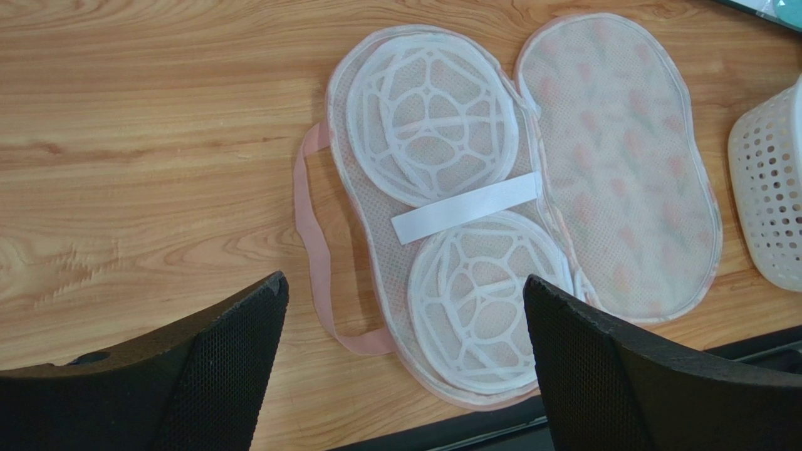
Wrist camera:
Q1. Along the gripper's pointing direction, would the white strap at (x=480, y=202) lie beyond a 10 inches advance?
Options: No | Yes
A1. No

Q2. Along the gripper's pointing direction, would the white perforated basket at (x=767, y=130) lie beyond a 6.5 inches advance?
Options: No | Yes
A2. Yes

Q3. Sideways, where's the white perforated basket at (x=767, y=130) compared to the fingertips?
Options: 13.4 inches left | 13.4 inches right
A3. 13.4 inches right

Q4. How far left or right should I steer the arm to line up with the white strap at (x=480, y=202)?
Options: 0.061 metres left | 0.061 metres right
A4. 0.061 metres right

